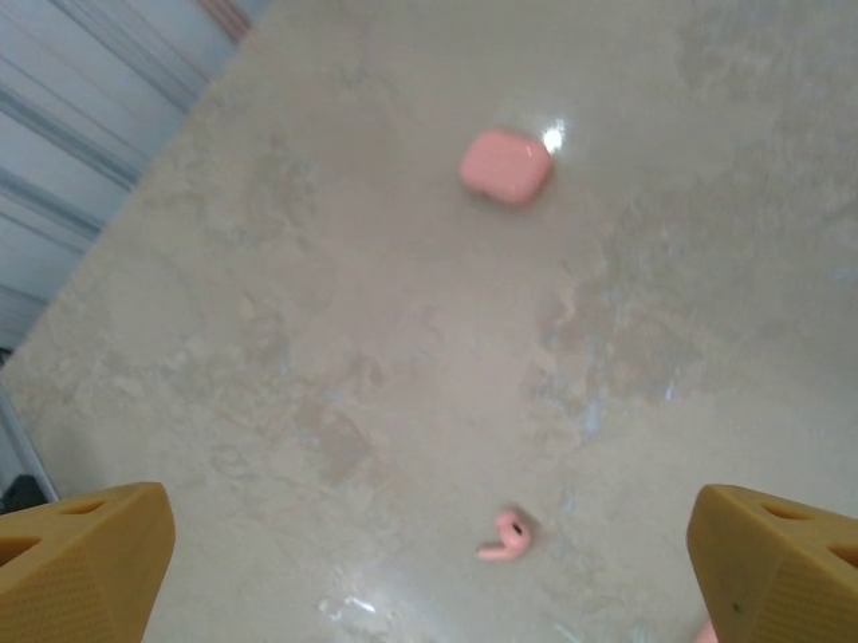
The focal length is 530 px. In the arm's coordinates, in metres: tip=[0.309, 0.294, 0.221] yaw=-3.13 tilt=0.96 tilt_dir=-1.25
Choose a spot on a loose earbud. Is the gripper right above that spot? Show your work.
Loose earbud: pixel (508, 537)
Where the gripper would land: (597, 540)
Gap right in the image ≈ -0.043 m
Gap up in the image ≈ 0.002 m
Image right, in the arm's axes = (cos(yaw), sin(yaw)) = (cos(-3.13), sin(-3.13)) = (-1.000, -0.012)
Image up, in the arm's axes = (-sin(yaw), cos(yaw)) = (0.012, -1.000)
Move = gap right × image right + gap up × image up = -0.043 × (-1.000, -0.012) + 0.002 × (0.012, -1.000) = (0.043, -0.001) m
Target = tip + move = (0.309, 0.294) + (0.043, -0.001) = (0.352, 0.293) m
Distance to move = √(0.043² + (-0.001)²) = 0.043 m
Lined up (within 0.02 m)? 0.043 ≥ 0.02, so no
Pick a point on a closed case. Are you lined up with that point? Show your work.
Closed case: pixel (506, 166)
Where the gripper would land: (597, 540)
Gap right in the image ≈ -0.025 m
Gap up in the image ≈ 0.226 m
Image right, in the arm's axes = (cos(yaw), sin(yaw)) = (cos(-3.13), sin(-3.13)) = (-1.000, -0.012)
Image up, in the arm's axes = (-sin(yaw), cos(yaw)) = (0.012, -1.000)
Move = gap right × image right + gap up × image up = -0.025 × (-1.000, -0.012) + 0.226 × (0.012, -1.000) = (0.028, -0.226) m
Target = tip + move = (0.309, 0.294) + (0.028, -0.226) = (0.337, 0.068) m
Distance to move = √(0.028² + (-0.226)²) = 0.228 m
Lined up (within 0.02 m)? 0.228 ≥ 0.02, so no
